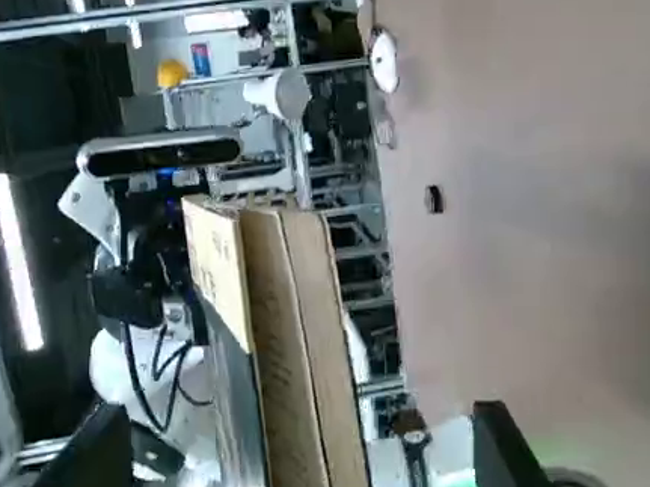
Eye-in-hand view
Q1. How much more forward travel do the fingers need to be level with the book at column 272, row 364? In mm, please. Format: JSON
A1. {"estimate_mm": 82}

